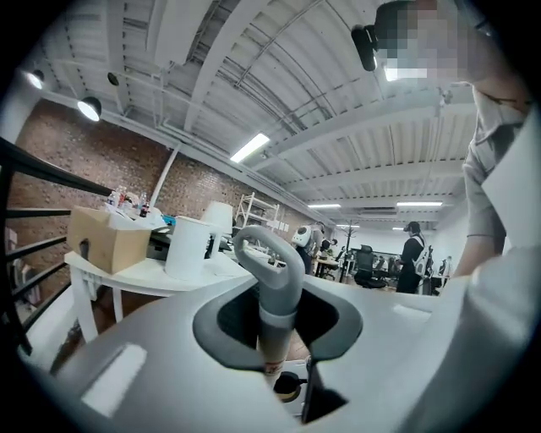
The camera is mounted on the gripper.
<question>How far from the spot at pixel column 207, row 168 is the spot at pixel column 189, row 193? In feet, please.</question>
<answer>approx 2.6 ft</answer>
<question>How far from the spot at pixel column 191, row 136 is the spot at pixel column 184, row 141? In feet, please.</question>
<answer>approx 1.8 ft</answer>
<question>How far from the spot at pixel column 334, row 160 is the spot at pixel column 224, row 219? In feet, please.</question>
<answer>approx 9.3 ft</answer>
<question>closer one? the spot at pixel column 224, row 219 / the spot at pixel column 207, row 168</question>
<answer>The spot at pixel column 224, row 219 is closest.</answer>
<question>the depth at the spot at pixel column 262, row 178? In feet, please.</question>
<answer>The spot at pixel column 262, row 178 sits about 12.6 ft away.</answer>
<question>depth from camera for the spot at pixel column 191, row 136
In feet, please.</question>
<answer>Somewhere near 7.4 ft.</answer>
